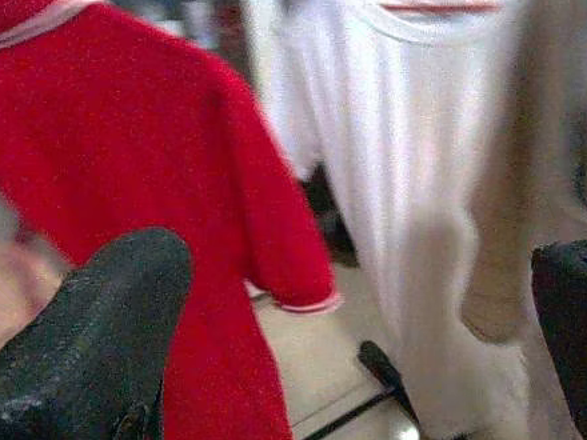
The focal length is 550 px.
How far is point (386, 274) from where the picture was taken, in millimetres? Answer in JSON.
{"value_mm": 741}
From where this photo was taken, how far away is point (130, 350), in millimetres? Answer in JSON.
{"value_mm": 74}
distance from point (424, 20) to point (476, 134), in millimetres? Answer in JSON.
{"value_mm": 136}
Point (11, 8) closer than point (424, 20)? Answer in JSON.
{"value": true}
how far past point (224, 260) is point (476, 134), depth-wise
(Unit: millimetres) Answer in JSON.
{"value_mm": 195}
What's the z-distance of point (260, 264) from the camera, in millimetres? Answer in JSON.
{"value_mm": 377}
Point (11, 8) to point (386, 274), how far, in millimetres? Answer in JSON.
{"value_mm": 548}
